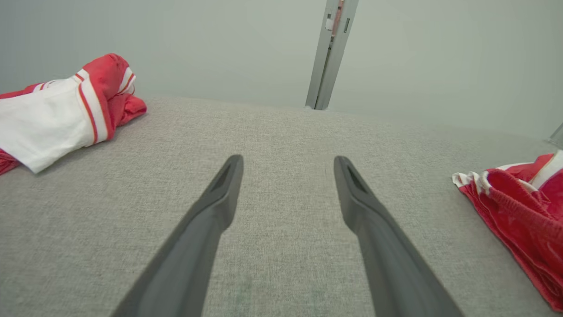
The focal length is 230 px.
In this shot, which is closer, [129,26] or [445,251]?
[445,251]

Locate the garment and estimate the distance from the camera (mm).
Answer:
[526,217], 193 mm

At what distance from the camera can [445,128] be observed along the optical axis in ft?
1.39

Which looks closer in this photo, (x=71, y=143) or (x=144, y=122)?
(x=71, y=143)

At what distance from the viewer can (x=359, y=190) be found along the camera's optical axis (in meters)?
0.09

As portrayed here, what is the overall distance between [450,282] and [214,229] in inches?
7.89

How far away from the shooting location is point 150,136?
0.27m

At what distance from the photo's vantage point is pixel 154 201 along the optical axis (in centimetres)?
19.5

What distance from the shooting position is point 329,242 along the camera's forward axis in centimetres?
18.7

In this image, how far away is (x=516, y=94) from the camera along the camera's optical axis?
2.370 ft

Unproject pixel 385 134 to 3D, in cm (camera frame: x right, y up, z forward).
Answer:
(16.4, 3.8, 35.3)

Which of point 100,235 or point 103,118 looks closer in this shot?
point 100,235

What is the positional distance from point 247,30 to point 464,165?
0.55 metres

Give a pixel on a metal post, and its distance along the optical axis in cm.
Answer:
[330,47], 62.4 cm

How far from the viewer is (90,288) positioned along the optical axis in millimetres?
141

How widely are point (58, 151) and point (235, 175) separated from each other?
22.9cm

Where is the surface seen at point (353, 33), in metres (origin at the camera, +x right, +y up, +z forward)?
(0.193, 0.336, 0.591)

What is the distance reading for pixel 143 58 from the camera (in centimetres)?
60.1

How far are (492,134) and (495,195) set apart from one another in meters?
0.32
